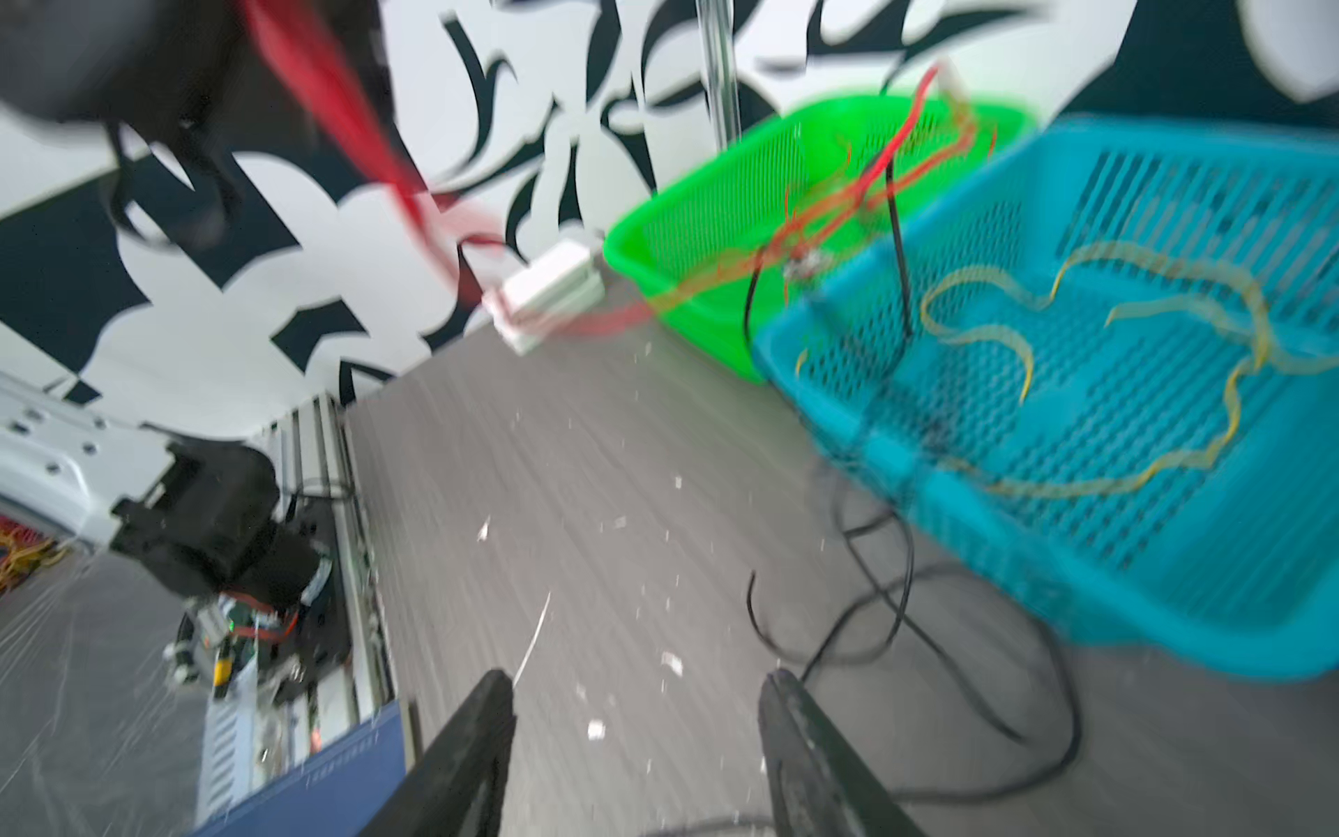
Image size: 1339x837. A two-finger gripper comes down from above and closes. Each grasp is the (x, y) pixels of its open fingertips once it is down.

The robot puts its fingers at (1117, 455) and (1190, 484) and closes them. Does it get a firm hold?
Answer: Yes

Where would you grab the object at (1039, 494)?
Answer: [[1025, 465], [1050, 524]]

